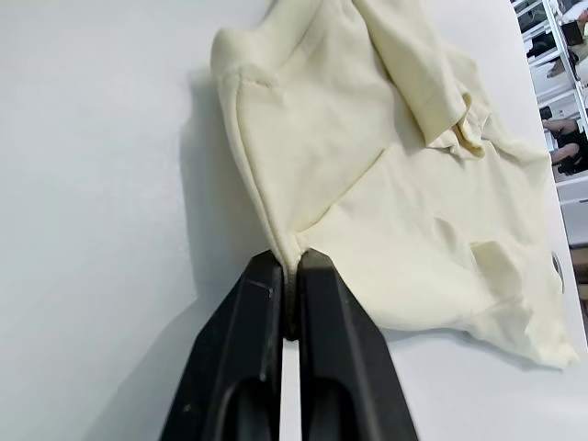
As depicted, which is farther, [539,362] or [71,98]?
[539,362]

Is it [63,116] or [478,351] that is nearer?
[63,116]

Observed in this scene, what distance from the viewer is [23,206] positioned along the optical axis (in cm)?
7.0

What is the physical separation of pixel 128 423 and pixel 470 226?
0.770 feet

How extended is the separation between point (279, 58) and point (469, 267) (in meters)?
0.175

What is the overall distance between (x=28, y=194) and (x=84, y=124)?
0.084 feet

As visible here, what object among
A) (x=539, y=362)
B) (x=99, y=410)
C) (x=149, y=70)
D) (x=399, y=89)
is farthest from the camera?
(x=539, y=362)

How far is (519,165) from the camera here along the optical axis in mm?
314

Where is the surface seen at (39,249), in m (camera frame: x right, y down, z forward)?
(-0.064, 0.003, 0.071)

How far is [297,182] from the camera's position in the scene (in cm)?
10.9

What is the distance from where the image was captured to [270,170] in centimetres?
9.7

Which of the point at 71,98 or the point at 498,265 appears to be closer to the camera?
the point at 71,98

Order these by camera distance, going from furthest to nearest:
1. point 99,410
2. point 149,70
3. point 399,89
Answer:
point 399,89 > point 149,70 > point 99,410

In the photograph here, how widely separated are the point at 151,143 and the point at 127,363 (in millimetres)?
67

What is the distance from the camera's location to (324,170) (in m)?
0.125

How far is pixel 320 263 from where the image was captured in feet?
0.257

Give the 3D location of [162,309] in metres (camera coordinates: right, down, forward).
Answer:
(-0.040, 0.022, 0.084)

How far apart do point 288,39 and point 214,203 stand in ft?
0.271

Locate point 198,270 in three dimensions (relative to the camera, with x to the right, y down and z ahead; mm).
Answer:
(-31, 11, 92)

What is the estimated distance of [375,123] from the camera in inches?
6.09

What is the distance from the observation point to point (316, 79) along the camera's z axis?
13.0 cm

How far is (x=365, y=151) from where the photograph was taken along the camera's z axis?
14.7 centimetres
